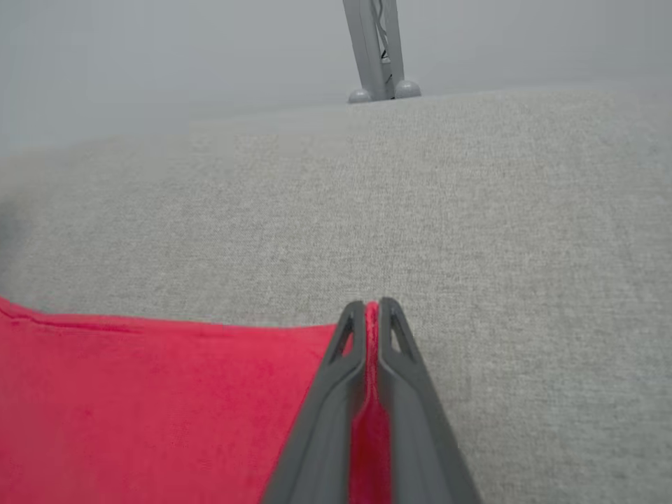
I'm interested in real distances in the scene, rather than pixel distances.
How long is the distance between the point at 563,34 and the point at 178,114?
612 millimetres

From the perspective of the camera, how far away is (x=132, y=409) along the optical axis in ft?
0.45

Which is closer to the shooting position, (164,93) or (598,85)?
(598,85)

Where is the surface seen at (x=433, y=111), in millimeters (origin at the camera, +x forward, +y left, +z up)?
(238, -67, 96)

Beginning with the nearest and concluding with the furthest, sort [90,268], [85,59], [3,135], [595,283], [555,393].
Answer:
[555,393] < [595,283] < [90,268] < [85,59] < [3,135]

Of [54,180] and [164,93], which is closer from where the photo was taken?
[54,180]

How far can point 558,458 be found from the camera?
0.10m

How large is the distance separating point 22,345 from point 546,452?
23.3cm

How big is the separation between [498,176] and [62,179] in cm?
33.9

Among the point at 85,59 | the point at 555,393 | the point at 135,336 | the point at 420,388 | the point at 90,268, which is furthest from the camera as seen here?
the point at 85,59

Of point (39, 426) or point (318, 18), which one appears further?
point (318, 18)

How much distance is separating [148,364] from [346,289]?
0.09 m

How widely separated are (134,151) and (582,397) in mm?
348

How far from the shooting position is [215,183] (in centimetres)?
23.6

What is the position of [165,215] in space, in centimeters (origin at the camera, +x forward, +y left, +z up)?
(22.5, 10.5, 2.2)

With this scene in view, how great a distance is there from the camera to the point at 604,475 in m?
0.09

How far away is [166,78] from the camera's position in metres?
0.61

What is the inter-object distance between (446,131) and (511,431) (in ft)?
0.58

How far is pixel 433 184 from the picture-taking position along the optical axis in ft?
0.61

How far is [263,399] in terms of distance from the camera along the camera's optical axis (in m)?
0.13

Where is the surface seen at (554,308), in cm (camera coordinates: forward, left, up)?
(12.5, -8.5, -2.2)

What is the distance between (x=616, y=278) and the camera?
0.415 feet

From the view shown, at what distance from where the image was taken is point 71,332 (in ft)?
0.57
